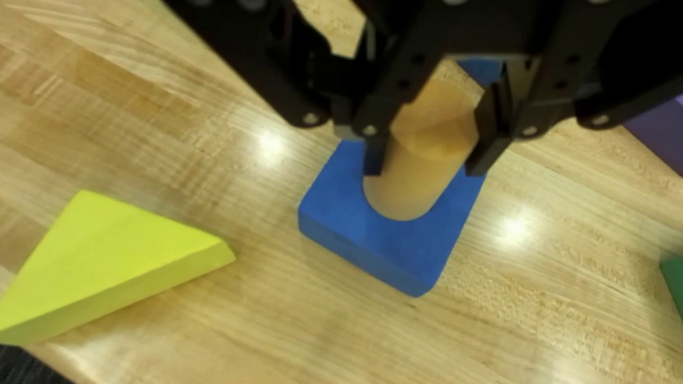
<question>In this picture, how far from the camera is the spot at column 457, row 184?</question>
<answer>roughly 20.9 cm</answer>
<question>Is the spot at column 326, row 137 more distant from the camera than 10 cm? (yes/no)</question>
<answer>yes</answer>
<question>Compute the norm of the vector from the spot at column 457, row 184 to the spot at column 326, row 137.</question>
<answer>roughly 9.4 cm</answer>
